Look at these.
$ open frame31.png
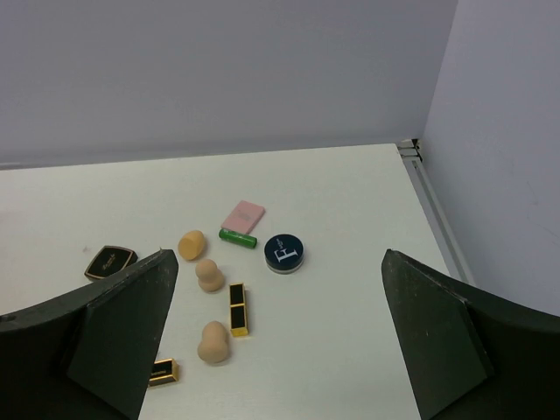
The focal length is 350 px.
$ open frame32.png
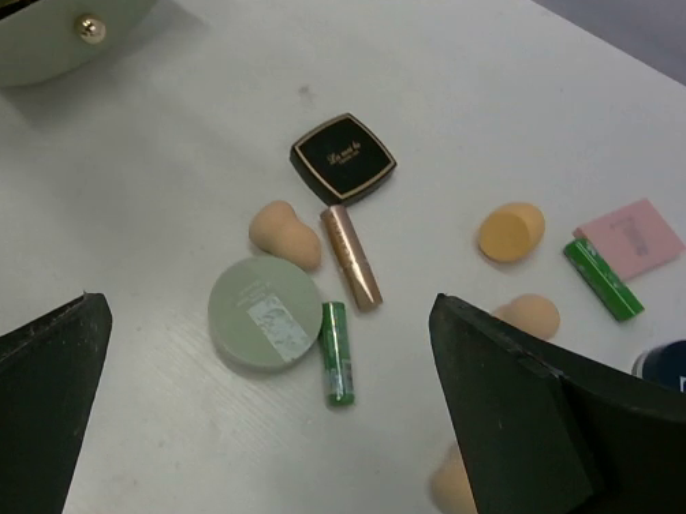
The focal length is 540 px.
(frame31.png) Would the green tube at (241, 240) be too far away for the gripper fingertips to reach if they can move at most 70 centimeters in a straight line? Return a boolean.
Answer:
false
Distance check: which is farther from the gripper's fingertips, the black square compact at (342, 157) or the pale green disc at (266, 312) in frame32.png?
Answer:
the black square compact
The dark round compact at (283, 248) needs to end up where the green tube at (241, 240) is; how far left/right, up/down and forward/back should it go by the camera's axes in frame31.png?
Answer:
6.9 centimeters left / 1.1 centimeters up / 3.6 centimeters forward
